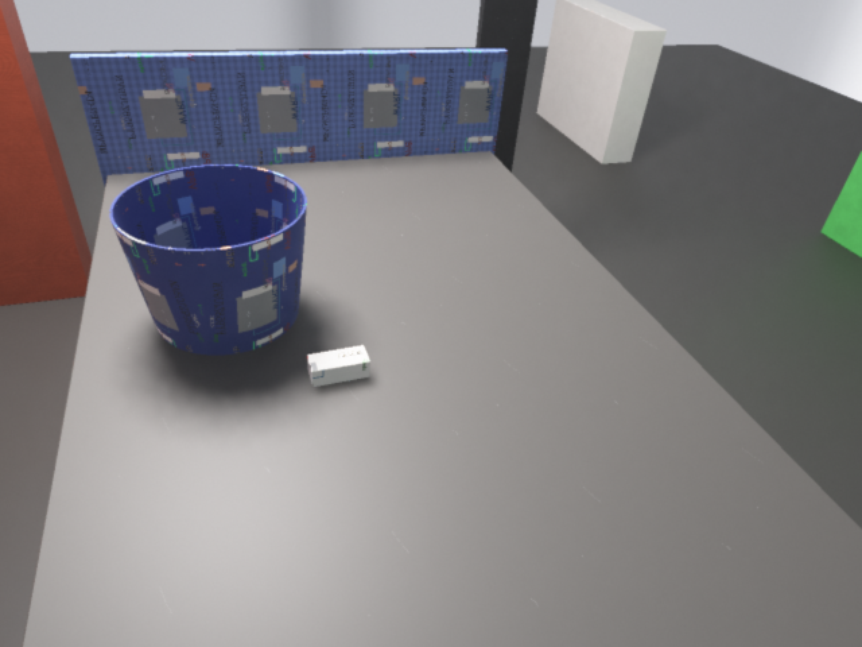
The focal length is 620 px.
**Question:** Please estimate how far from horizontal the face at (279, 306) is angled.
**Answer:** 83 deg

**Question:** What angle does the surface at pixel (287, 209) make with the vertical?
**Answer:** 7 deg

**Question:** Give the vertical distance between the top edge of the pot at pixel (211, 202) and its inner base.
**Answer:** 6.7 inches

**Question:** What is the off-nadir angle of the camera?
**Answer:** 53 deg

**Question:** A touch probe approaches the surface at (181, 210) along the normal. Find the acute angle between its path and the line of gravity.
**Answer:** 83 deg

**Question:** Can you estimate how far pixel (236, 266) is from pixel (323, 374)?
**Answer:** 6.7 inches

